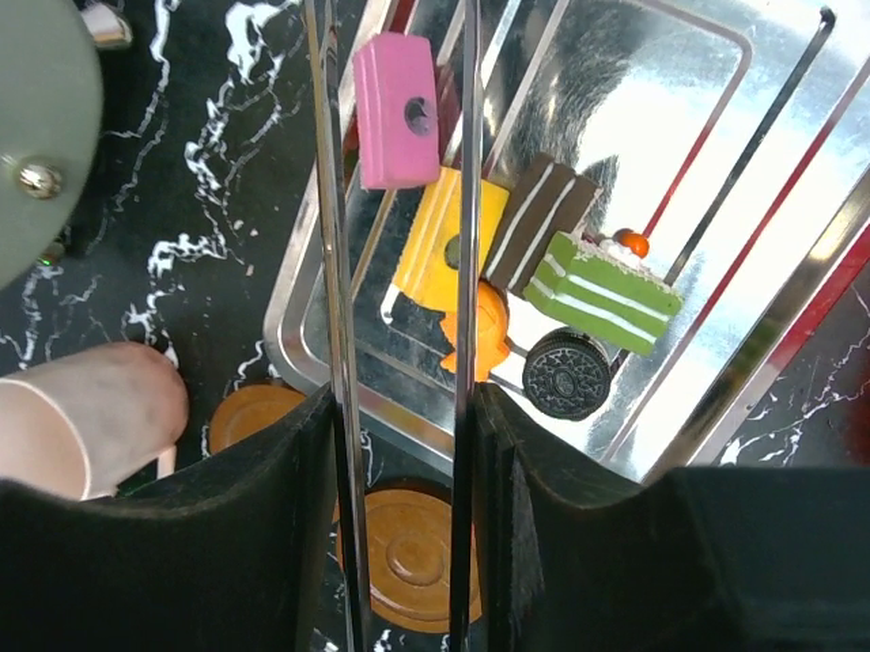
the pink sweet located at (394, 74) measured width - 4 centimetres.
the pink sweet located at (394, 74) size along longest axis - 7 centimetres.
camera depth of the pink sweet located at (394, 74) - 24 centimetres.
